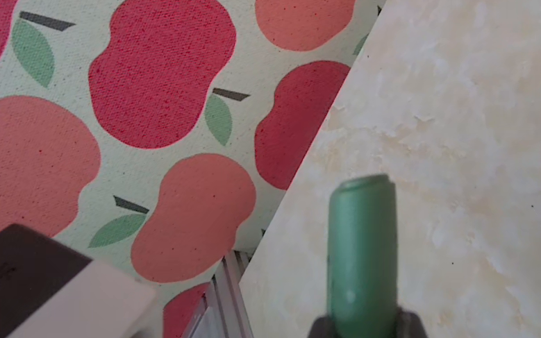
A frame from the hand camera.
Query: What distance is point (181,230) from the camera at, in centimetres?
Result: 66.8 centimetres
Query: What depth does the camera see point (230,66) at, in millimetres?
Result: 573 millimetres
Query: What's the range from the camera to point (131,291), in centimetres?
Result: 13.0 centimetres
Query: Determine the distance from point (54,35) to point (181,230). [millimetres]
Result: 277 millimetres
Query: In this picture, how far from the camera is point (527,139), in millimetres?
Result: 314 millimetres
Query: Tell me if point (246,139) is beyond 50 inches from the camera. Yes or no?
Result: no
